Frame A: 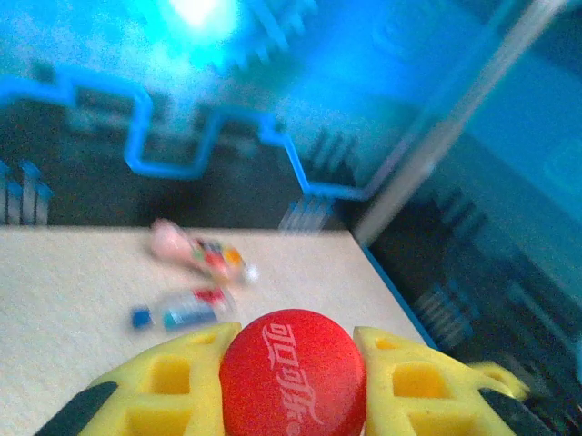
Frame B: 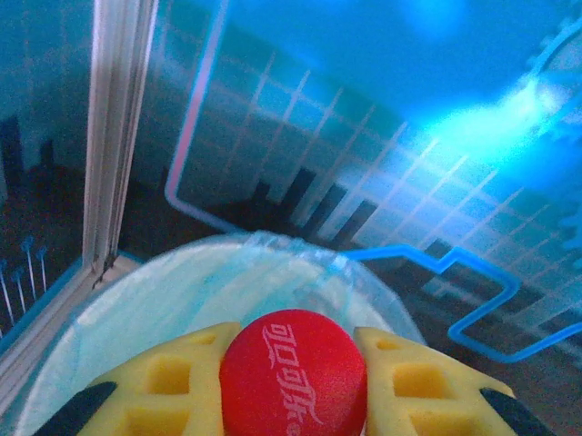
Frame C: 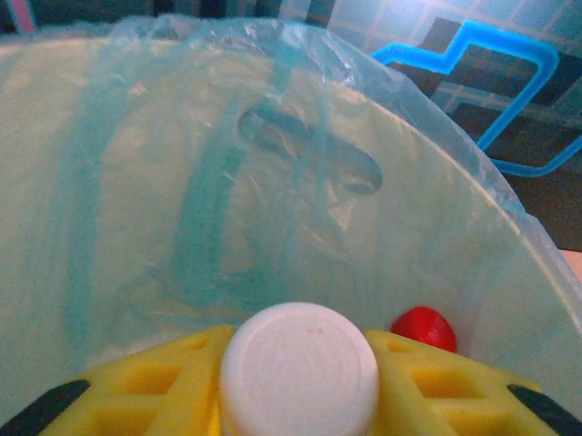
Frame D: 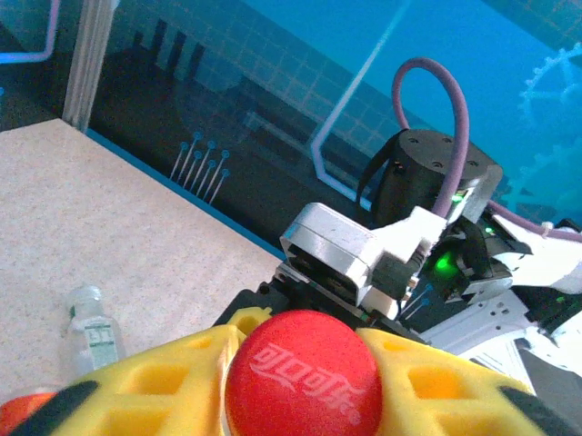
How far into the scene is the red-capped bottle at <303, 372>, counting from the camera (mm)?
68 mm
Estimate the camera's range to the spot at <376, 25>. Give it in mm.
596 mm
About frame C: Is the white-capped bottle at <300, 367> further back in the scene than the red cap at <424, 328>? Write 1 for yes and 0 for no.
0
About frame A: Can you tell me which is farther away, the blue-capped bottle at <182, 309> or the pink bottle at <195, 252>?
the pink bottle
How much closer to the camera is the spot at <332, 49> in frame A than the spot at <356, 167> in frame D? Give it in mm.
118 mm
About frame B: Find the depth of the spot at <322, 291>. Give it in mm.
304 mm
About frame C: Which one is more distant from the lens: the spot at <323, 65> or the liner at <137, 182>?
the liner at <137, 182>
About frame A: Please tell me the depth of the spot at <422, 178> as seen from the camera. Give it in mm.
909 mm
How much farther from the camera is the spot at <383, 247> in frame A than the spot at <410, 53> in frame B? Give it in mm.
687 mm
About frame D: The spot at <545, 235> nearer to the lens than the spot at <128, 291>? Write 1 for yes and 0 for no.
1
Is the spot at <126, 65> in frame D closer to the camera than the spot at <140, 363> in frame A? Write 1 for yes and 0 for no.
0
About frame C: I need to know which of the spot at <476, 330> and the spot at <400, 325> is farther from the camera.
the spot at <400, 325>
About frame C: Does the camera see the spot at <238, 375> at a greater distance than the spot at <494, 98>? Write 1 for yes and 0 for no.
0
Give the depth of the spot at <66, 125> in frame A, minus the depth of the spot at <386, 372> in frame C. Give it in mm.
438 mm
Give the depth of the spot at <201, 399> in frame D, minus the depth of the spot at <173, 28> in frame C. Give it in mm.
-96 mm
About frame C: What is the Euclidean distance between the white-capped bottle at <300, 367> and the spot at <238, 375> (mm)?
12 mm
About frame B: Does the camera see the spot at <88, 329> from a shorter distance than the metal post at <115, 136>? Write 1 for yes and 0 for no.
1
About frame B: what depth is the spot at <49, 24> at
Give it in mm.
271 mm
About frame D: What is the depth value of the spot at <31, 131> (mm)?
711 mm
